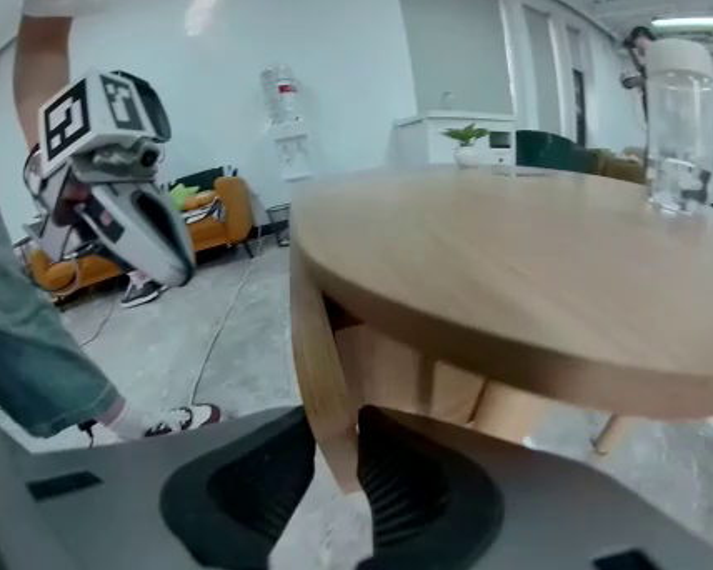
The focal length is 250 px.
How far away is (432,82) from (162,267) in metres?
2.87

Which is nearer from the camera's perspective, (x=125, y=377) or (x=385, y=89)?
(x=125, y=377)

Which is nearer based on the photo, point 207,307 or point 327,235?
point 327,235

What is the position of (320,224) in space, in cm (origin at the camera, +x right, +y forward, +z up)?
(-2.4, 16.8, 4.2)

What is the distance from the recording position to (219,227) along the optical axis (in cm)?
139.1

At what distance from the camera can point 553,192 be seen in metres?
0.20

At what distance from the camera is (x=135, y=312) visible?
1105mm

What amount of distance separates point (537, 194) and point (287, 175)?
71.41 inches

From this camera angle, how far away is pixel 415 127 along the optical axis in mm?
1772

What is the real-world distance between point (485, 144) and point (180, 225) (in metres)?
2.37

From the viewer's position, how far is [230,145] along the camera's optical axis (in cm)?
177.3

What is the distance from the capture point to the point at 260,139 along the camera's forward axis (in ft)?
5.96

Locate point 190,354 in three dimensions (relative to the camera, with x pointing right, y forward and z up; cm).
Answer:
(-58.2, 76.8, -24.6)

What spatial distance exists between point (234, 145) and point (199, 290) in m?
1.31

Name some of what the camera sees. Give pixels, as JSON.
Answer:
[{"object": "glass", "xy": [677, 130]}]

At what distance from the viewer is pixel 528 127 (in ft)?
8.03

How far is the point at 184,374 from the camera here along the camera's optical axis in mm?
678

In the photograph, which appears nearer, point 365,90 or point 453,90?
point 365,90
